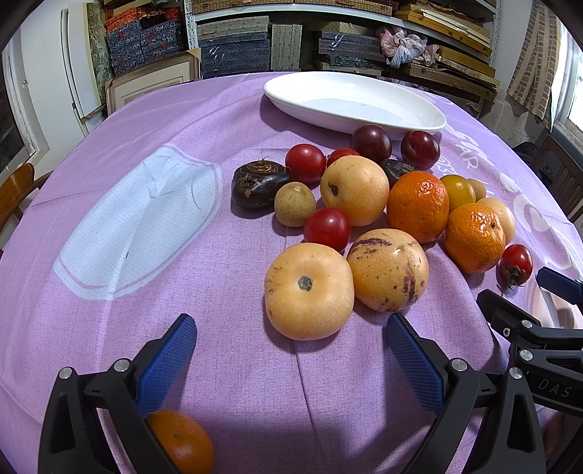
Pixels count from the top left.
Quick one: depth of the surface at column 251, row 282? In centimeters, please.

approximately 12.9 cm

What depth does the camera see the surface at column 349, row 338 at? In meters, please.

approximately 0.107 m

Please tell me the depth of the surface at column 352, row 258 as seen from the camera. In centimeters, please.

approximately 11.2 cm

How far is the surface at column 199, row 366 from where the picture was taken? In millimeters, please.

approximately 97 mm

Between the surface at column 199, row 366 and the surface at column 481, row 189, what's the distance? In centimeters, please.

approximately 25.6 cm

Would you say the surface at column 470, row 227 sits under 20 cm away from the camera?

yes

